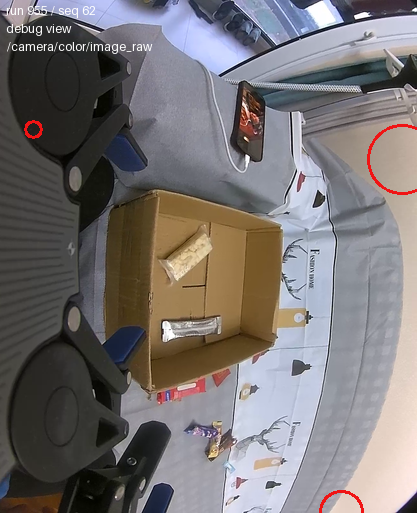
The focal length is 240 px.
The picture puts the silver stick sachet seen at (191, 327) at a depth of 0.455 meters.
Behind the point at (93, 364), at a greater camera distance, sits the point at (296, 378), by 0.586 meters.
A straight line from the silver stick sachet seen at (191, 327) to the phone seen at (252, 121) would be 0.411 meters long.
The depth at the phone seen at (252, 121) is 0.386 meters.
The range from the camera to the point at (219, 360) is 0.421 meters.
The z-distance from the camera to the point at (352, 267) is 0.643 meters.
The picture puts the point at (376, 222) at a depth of 0.615 meters.
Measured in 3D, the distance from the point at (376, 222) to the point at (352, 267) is 0.170 meters.
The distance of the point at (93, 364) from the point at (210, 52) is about 2.036 meters.
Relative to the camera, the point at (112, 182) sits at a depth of 0.376 meters.
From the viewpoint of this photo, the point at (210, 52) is 1.368 meters away.
